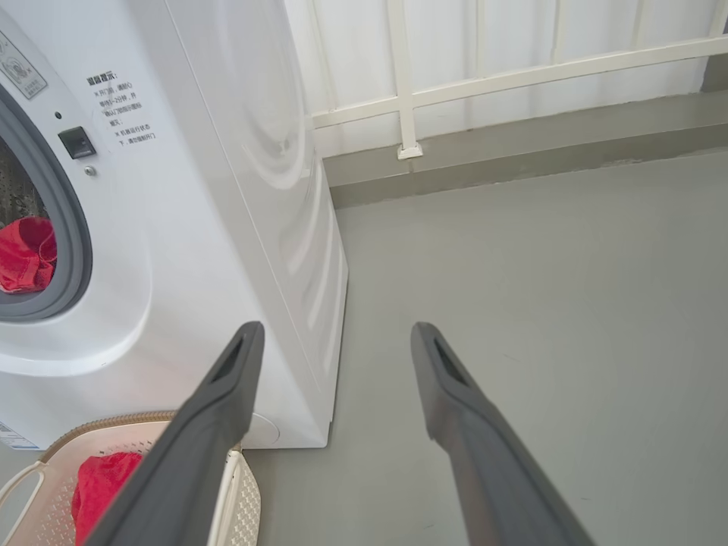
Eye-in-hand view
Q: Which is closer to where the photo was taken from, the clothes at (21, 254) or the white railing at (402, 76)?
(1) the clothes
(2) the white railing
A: (1)
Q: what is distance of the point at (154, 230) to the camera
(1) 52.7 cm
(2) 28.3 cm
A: (2)
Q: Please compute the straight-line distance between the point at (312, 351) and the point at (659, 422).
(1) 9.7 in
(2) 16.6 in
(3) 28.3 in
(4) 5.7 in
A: (2)
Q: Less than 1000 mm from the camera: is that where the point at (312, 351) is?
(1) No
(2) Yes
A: (2)
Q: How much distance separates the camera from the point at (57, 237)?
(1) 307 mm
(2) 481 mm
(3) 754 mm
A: (1)
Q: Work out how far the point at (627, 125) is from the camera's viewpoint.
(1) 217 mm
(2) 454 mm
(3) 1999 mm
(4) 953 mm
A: (4)
